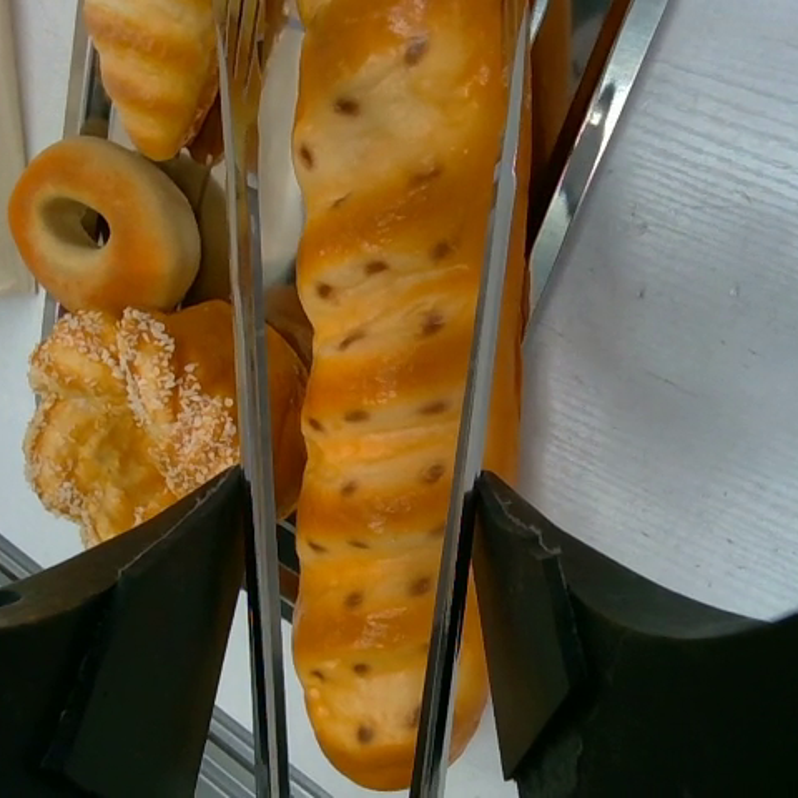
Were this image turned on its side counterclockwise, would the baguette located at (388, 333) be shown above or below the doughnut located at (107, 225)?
Above.
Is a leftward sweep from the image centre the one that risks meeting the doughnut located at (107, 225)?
Yes.
